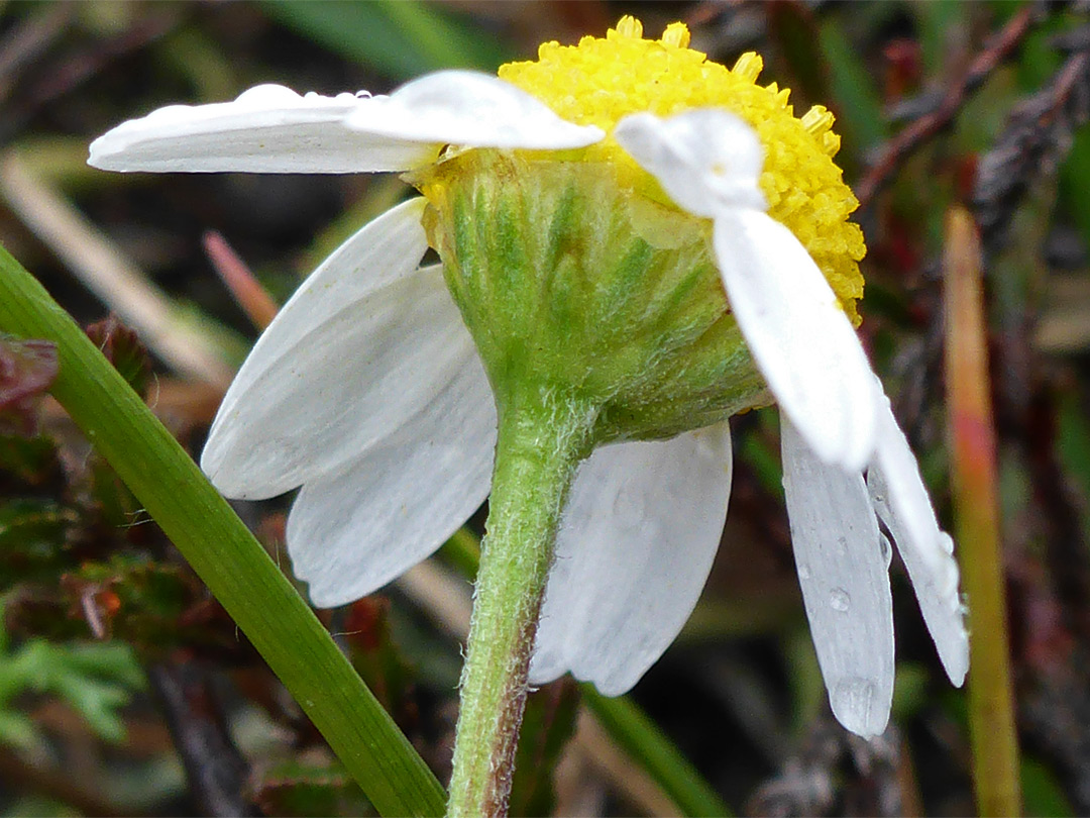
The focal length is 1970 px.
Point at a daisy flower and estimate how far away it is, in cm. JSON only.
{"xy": [574, 344], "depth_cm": 4.2}
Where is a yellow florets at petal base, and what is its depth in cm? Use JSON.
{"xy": [705, 85], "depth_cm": 4.3}
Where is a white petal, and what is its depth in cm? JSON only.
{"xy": [258, 137], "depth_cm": 4.2}
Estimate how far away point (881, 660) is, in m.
0.04
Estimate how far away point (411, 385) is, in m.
0.05
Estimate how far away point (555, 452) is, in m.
0.04
